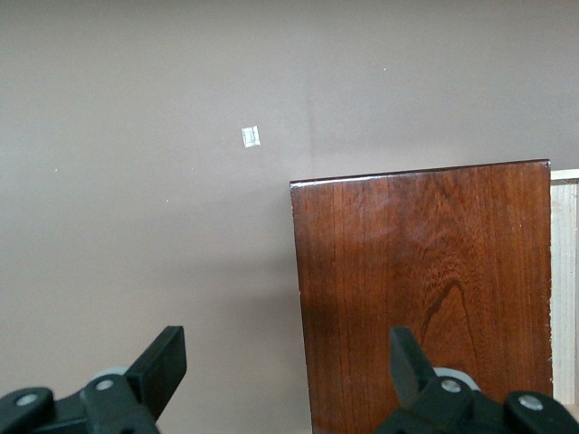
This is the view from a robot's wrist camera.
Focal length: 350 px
Guess how far the small white tag at (251, 136) is from the lens. Answer in cm. Number only.
54.5
Find out if the spot at pixel (15, 146) is farther than 40 cm from the camera
Yes.
In terms of distance to the camera, which is greater: the spot at pixel (19, 253) or the spot at pixel (317, 218)?
spot at pixel (19, 253)
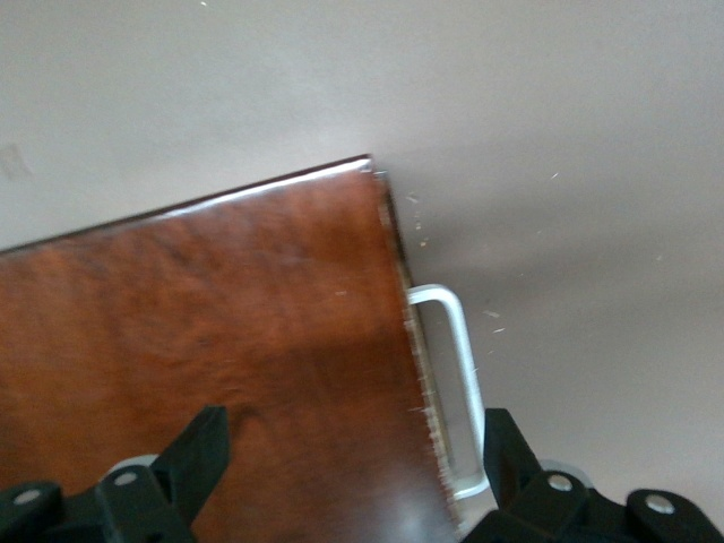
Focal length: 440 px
Guess how far the handle at (470, 382) is from the lens. Answer in cm. Number only.
47.4
Find out if the spot at pixel (570, 100) is farther than 80 cm from the camera
No.
In terms of distance to the camera, which is greater: the spot at pixel (701, 472) or the spot at pixel (87, 247)?
spot at pixel (701, 472)
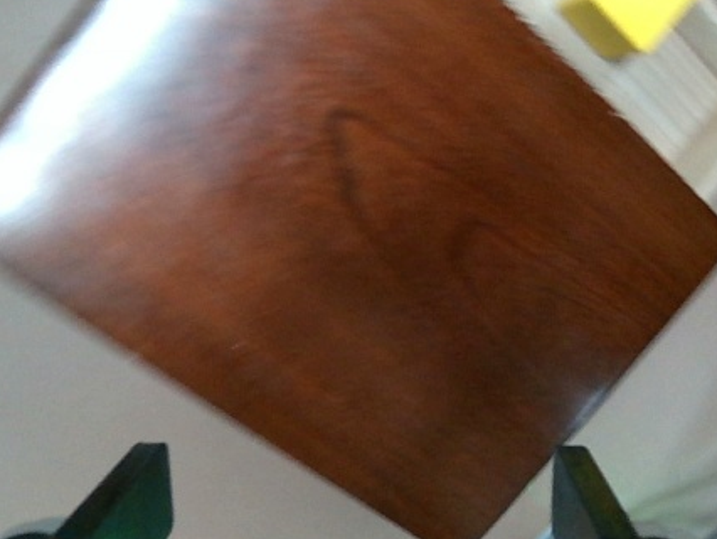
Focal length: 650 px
Guess how far the spot at pixel (308, 458) is from the lens. Answer in cm. Number only.
36.4
Find out if the spot at pixel (621, 442) is farther than 100 cm from the camera
No.
In terms of distance to the camera, which is greater: the spot at pixel (477, 502) or the spot at pixel (204, 73)?
spot at pixel (477, 502)
